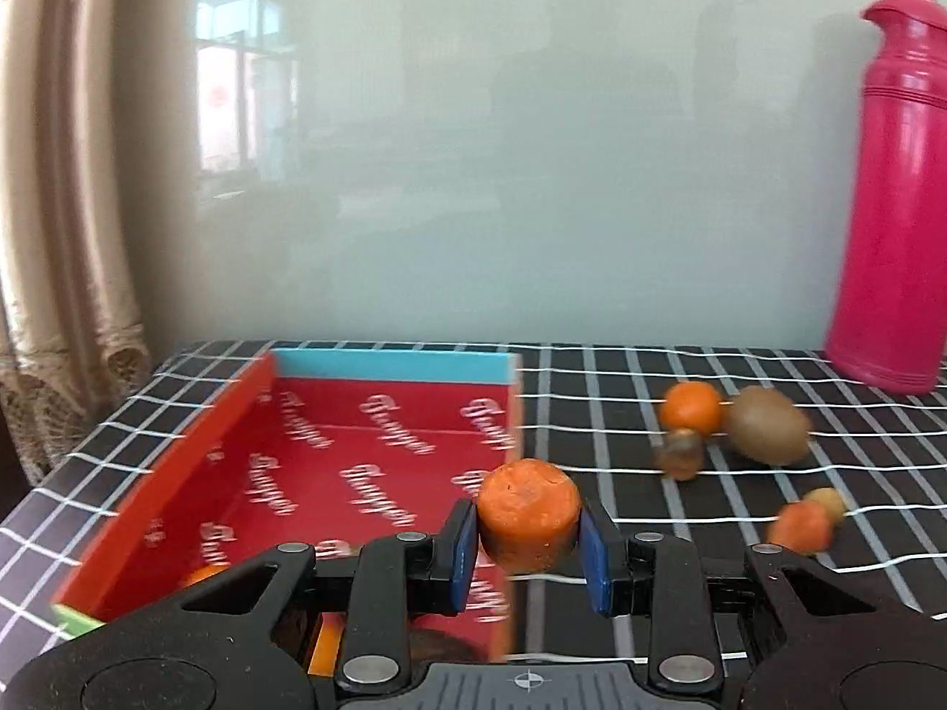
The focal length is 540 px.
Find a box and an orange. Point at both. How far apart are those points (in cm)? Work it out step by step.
Box: pixel (335, 450), depth ≈ 33.2 cm
Orange: pixel (692, 404), depth ≈ 33.9 cm
Difference in the image plane ≈ 23.3 cm
Depth difference = 33.9 - 33.2 = 0.7 cm
Total distance = sqrt(difference in the image plane^2 + depth difference^2) = sqrt(23.3^2 + 0.7^2) = 23.3 cm
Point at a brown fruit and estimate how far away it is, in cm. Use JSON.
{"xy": [767, 427], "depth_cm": 31.3}
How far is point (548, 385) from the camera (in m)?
0.432
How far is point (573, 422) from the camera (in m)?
0.381
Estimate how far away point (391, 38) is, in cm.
42.5
